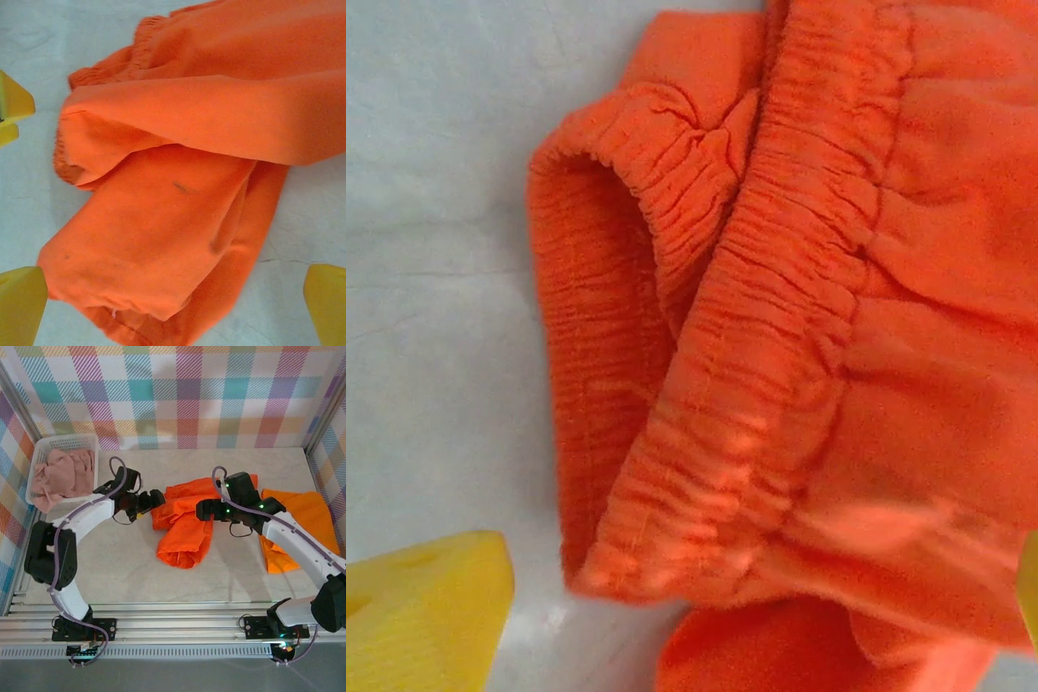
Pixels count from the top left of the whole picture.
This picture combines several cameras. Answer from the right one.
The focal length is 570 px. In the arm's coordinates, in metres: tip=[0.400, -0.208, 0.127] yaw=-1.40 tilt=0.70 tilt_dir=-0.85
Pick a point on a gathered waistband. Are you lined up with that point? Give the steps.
Gathered waistband: at (798, 288)
Going straight down, the gripper lands at: (635, 476)
Gap right in the picture ≈ 0.042 m
Gap up in the picture ≈ 0.043 m
Picture right, in the arm's axes = (cos(yaw), sin(yaw)) = (cos(-1.40), sin(-1.40)) = (0.170, -0.985)
Picture up, in the arm's axes = (-sin(yaw), cos(yaw)) = (0.985, 0.170)
Move = gap right × picture right + gap up × picture up = 0.042 × (0.170, -0.985) + 0.043 × (0.985, 0.170) = (0.049, -0.034) m
Target = tip + move = (0.400, -0.208) + (0.049, -0.034) = (0.449, -0.242) m
Length of the move = √(0.049² + (-0.034)²) = 0.060 m
Lined up (within 0.02 m)? 0.060 ≥ 0.02, so no
